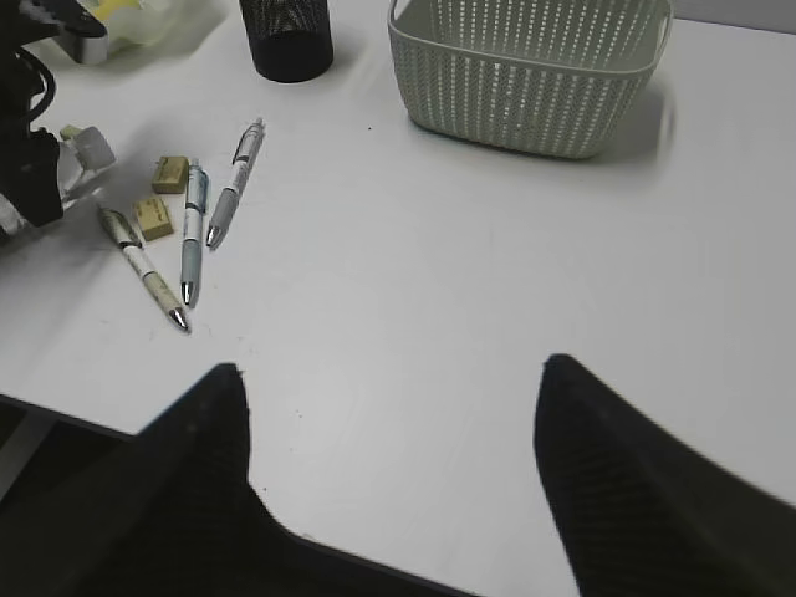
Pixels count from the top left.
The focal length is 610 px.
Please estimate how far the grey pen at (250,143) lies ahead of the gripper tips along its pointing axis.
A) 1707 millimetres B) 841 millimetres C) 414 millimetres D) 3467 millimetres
C
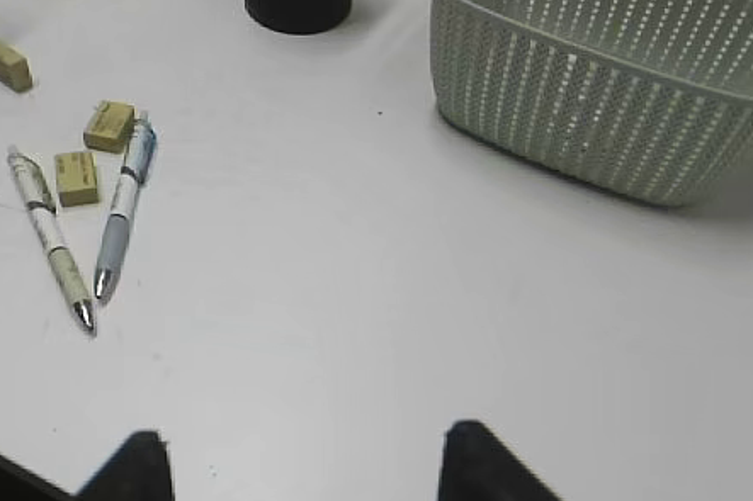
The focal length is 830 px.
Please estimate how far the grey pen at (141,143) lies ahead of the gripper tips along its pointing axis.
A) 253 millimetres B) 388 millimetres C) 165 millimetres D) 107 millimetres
B
